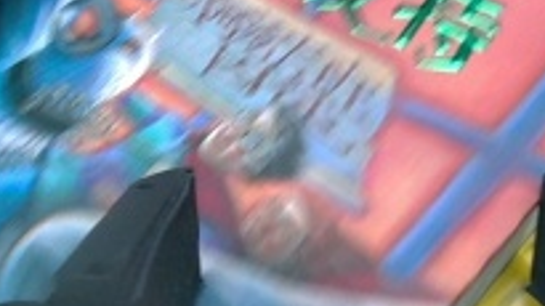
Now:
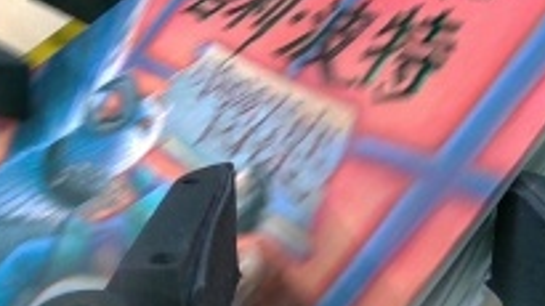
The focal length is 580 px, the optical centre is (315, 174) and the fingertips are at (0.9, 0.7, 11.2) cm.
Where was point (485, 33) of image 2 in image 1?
[531, 20]
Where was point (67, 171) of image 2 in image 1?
[40, 95]
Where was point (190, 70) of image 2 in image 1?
out of view
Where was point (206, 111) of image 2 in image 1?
[209, 39]
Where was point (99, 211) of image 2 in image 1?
[90, 141]
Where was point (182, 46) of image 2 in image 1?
out of view
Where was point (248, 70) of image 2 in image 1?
out of view
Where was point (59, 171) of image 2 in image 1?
[29, 95]
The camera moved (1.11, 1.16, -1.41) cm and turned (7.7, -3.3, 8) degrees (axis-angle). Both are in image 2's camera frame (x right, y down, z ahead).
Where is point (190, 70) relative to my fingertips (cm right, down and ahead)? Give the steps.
In image 1: out of view, so can't triangulate
Depth by eye ≈ 16.9 cm
Right of the camera = (x - centre x) * depth / focal length = (190 - 315) * 16.9 / 580 = -3.6 cm
Down from the camera = (y - centre y) * depth / focal length = (70 - 174) * 16.9 / 580 = -3.0 cm
From the fingertips = (right, down, depth) - fingertips = (-3.6, -3.0, 16.9) - (0.9, 0.7, 11.2) = (-4.5, -3.7, 5.7) cm
Is that point where the fingertips would close? no
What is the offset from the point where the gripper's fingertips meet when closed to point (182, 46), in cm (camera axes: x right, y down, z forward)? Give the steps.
In image 1: out of view, so can't triangulate
Depth by eye ≈ 17.8 cm
Right of the camera = (x - centre x) * depth / focal length = (182 - 315) * 17.8 / 580 = -4.1 cm
Down from the camera = (y - centre y) * depth / focal length = (46 - 174) * 17.8 / 580 = -3.9 cm
From the fingertips = (right, down, depth) - fingertips = (-4.1, -3.9, 17.8) - (0.9, 0.7, 11.2) = (-5.0, -4.6, 6.6) cm
Is that point where the fingertips would close? no
